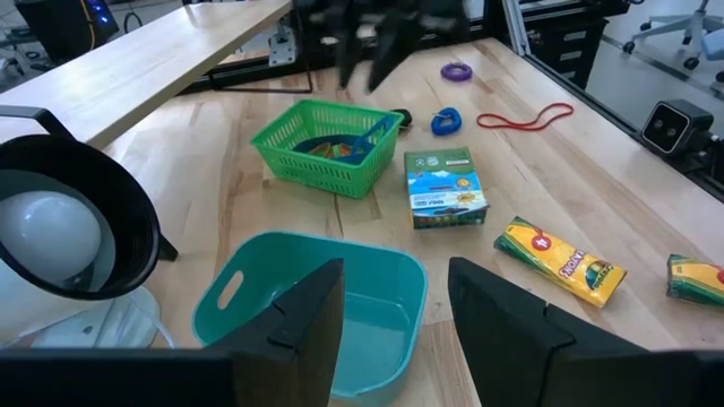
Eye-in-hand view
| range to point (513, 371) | 7.0 centimeters. |
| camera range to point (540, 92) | 54.4 centimeters. |
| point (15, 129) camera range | 24.1 centimeters. |
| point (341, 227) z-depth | 38.3 centimeters. |
